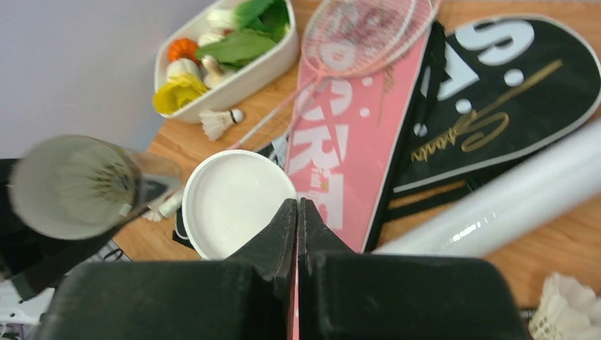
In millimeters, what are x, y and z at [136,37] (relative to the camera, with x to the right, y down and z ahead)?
(-382, -310, 716)

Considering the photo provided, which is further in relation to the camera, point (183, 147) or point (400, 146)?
point (183, 147)

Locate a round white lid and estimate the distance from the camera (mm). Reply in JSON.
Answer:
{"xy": [234, 202], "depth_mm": 160}

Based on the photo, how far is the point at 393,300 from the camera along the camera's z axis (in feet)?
0.101

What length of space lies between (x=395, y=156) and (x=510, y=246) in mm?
177

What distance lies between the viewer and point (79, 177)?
0.624 ft

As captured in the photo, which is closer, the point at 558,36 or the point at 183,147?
the point at 558,36

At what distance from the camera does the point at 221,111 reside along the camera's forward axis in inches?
26.27

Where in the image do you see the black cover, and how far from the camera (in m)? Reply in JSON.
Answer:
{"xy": [496, 85], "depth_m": 0.422}

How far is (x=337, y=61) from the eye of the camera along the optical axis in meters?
0.560

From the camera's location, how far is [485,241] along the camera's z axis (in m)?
0.326

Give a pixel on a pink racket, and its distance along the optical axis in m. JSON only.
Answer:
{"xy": [361, 32], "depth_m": 0.549}

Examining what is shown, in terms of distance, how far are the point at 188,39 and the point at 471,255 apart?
75.2 cm

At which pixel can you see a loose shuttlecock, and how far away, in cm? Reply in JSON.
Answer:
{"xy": [215, 122], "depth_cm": 62.8}

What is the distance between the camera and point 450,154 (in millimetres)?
415

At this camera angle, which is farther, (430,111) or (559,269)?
(430,111)

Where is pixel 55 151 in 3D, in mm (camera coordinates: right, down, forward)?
(-147, -10, 183)

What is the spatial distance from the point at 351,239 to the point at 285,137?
0.729 feet

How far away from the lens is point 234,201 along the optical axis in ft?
0.523

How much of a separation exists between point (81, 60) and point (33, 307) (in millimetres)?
490

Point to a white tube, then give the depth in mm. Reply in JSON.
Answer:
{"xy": [510, 205], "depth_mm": 323}

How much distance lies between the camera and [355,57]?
536 mm
